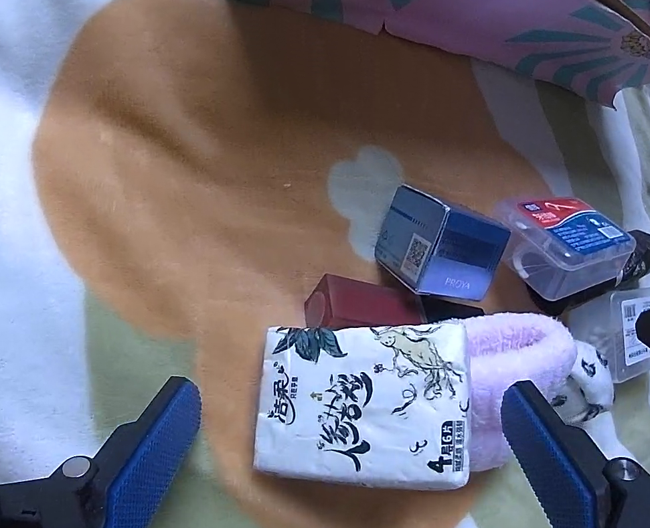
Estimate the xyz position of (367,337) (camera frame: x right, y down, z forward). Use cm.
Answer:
(1.2, 2.1, 11.7)

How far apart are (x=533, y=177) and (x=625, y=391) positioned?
6.64 inches

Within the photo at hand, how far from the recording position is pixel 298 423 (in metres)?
0.116

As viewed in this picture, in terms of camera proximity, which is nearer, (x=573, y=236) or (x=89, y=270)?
(x=89, y=270)

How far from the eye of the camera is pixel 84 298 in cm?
12.0

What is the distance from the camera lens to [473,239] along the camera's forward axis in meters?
0.150

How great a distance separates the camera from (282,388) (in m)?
0.121

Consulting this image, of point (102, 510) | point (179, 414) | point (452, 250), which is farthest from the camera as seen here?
point (452, 250)

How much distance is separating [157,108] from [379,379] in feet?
0.418

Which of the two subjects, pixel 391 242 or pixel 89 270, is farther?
pixel 391 242

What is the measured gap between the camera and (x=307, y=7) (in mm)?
180

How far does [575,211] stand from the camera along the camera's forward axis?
0.187 m

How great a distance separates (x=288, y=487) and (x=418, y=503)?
57 millimetres

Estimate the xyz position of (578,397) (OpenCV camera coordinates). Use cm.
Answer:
(12.6, 6.6, 17.1)

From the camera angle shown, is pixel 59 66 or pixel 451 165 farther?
pixel 451 165

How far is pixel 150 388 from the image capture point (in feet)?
0.399

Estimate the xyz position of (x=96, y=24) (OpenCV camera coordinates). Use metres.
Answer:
(-0.099, -0.103, 0.135)

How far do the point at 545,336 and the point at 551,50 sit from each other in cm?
18.9

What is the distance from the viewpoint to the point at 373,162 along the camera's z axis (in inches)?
7.10

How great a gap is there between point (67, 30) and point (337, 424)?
7.33 inches

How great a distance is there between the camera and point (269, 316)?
147 mm

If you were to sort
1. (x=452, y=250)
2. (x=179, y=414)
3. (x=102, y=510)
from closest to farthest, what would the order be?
(x=102, y=510), (x=179, y=414), (x=452, y=250)

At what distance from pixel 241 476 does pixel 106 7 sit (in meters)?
0.198
